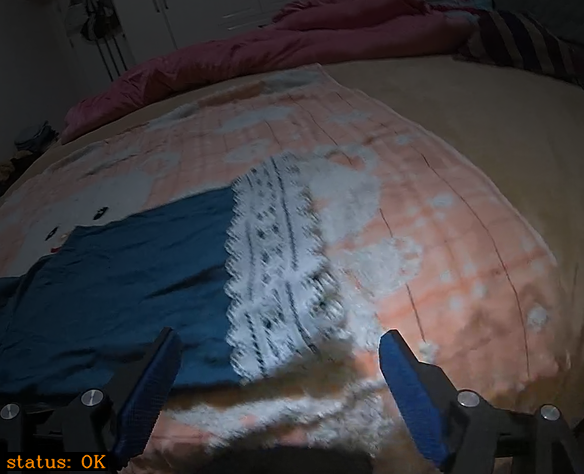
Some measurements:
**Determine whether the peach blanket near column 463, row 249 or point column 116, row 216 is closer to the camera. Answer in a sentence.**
Looking at the peach blanket near column 463, row 249 and point column 116, row 216, what sits nearer the lens is the peach blanket near column 463, row 249.

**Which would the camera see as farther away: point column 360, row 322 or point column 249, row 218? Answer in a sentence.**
Comparing point column 249, row 218 and point column 360, row 322, the more distant object is point column 249, row 218.

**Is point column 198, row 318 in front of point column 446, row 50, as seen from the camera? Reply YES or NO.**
YES.

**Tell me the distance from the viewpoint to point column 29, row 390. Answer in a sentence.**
The picture puts point column 29, row 390 at a depth of 16.8 centimeters.

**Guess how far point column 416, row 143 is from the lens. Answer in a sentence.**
The z-distance from the camera to point column 416, row 143 is 34.5 centimeters.

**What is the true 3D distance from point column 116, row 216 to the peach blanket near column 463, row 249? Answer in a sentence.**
The distance separating point column 116, row 216 and the peach blanket near column 463, row 249 is roughly 41.0 centimeters.

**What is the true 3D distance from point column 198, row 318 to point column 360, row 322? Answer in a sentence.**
The distance separating point column 198, row 318 and point column 360, row 322 is roughly 10.8 centimeters.

